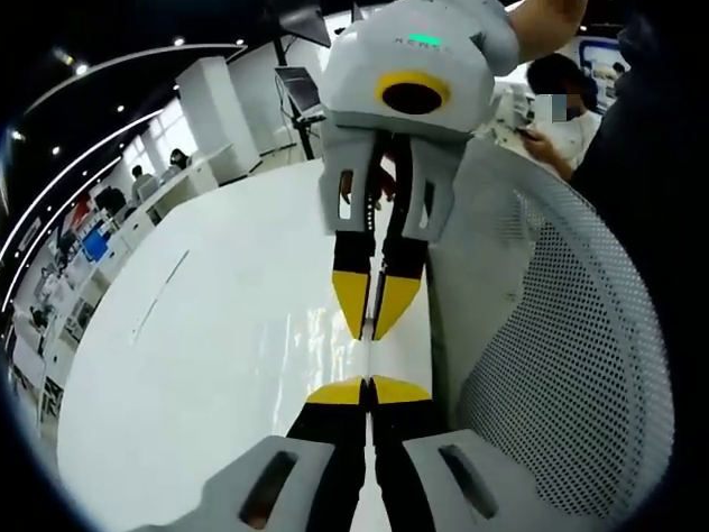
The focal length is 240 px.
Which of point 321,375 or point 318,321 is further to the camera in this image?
point 318,321

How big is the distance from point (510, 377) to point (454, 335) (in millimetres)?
85

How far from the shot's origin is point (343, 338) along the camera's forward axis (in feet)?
0.84

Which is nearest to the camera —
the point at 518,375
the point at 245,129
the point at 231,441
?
the point at 518,375

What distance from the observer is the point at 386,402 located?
77 millimetres

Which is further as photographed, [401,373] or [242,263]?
[242,263]

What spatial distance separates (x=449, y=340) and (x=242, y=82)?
550.3 cm

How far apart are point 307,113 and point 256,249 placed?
62.8 centimetres

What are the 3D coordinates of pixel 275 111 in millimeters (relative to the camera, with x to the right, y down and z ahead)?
(-1604, -3072, 3849)

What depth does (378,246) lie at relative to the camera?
0.35 metres

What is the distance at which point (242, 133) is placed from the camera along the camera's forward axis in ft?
12.43

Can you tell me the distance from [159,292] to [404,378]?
1.873ft

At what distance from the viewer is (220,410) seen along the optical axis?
0.701 feet

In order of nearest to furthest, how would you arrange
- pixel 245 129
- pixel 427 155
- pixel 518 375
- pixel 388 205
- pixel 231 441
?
pixel 427 155
pixel 518 375
pixel 231 441
pixel 388 205
pixel 245 129

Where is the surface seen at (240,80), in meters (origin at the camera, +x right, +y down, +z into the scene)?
(-2.367, -3.784, 3.336)

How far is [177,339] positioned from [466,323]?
1.435ft

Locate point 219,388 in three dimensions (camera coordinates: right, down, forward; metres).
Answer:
(-0.172, 0.154, 0.236)

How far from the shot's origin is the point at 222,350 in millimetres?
279

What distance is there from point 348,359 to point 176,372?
10.90 inches

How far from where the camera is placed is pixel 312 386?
22.3 centimetres

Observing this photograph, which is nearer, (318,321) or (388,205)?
(318,321)

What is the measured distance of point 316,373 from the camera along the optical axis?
233 millimetres

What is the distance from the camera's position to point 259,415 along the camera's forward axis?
0.675 ft
